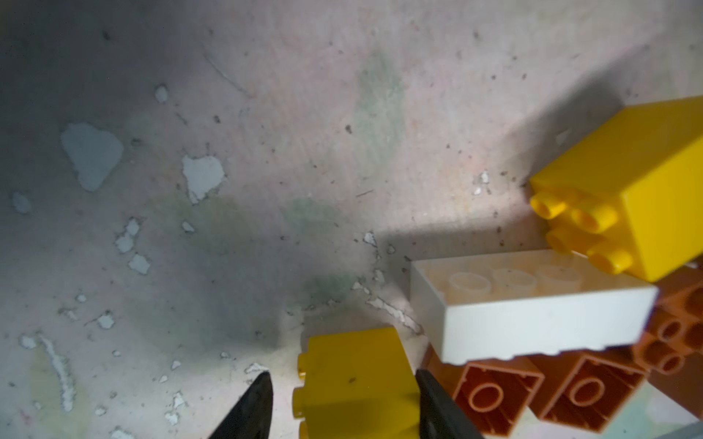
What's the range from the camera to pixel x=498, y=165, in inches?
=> around 3.6 inches
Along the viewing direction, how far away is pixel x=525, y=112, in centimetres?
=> around 8.5 centimetres
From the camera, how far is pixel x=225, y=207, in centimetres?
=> around 9.0 centimetres
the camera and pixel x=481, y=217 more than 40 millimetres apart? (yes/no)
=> yes
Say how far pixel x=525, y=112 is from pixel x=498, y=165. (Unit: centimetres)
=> around 1.8 centimetres
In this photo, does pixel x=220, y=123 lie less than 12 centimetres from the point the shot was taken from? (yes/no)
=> yes
